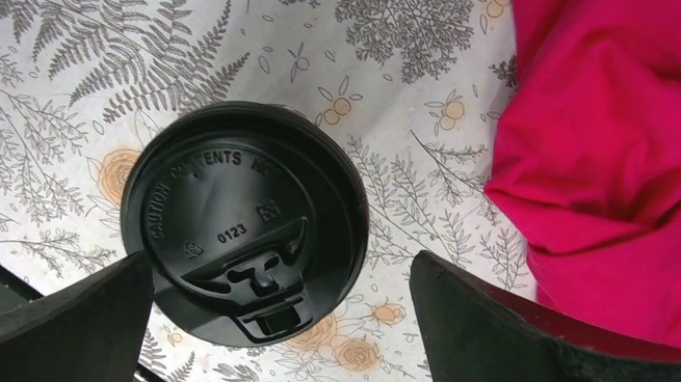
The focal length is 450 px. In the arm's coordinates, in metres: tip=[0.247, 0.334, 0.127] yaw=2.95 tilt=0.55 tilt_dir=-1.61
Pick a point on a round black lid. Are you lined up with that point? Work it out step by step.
Round black lid: pixel (243, 210)
Where the gripper would land: (280, 257)
Error right in the image ≈ -0.012 m
Error up in the image ≈ 0.016 m
Image right, in the arm's axes = (cos(yaw), sin(yaw)) = (cos(2.95), sin(2.95)) = (-0.982, 0.190)
Image up, in the arm's axes = (-sin(yaw), cos(yaw)) = (-0.190, -0.982)
Move = error right × image right + error up × image up = -0.012 × (-0.982, 0.190) + 0.016 × (-0.190, -0.982) = (0.009, -0.018) m
Goal = tip + move = (0.247, 0.334) + (0.009, -0.018) = (0.256, 0.316) m
Length of the move = √(0.009² + (-0.018)²) = 0.02012 m
Lined up (within 0.02 m)? 0.02012 ≥ 0.02, so no
